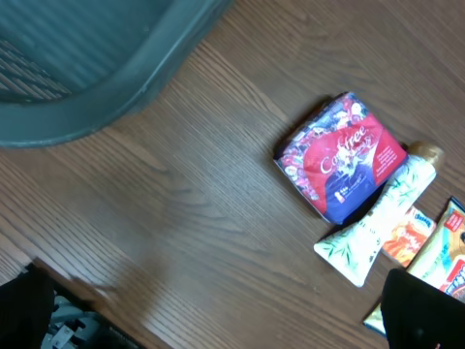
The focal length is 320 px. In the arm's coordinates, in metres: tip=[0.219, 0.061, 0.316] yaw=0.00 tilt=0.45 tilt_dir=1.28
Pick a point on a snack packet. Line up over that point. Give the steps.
Snack packet: at (412, 232)
Spot straight below the gripper: (178, 194)
Error right in the picture ≈ 0.316 m
Error up in the picture ≈ -0.048 m
Picture right, in the arm's axes = (cos(yaw), sin(yaw)) = (cos(0.00), sin(0.00)) = (1.000, 0.000)
Picture up, in the arm's axes = (-sin(yaw), cos(yaw)) = (0.000, 1.000)
Move = error right × picture right + error up × picture up = 0.316 × (1.000, 0.000) + (-0.048) × (0.000, 1.000) = (0.316, -0.048) m
Goal = tip + move = (0.219, 0.061) + (0.316, -0.048) = (0.535, 0.013) m
Length of the move = √(0.316² + (-0.048)²) = 0.320 m
Lined up to begin with (within 0.02 m)? 0.320 ≥ 0.02, so no
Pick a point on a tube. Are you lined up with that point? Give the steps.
Tube: at (350, 248)
Spot straight below the gripper: (178, 194)
Error right in the picture ≈ 0.219 m
Error up in the picture ≈ -0.066 m
Picture right, in the arm's axes = (cos(yaw), sin(yaw)) = (cos(0.00), sin(0.00)) = (1.000, 0.000)
Picture up, in the arm's axes = (-sin(yaw), cos(yaw)) = (0.000, 1.000)
Move = error right × picture right + error up × picture up = 0.219 × (1.000, 0.000) + (-0.066) × (0.000, 1.000) = (0.219, -0.066) m
Goal = tip + move = (0.219, 0.061) + (0.219, -0.066) = (0.438, -0.005) m
Length of the move = √(0.219² + (-0.066)²) = 0.229 m
Lined up (within 0.02 m)? 0.229 ≥ 0.02, so no
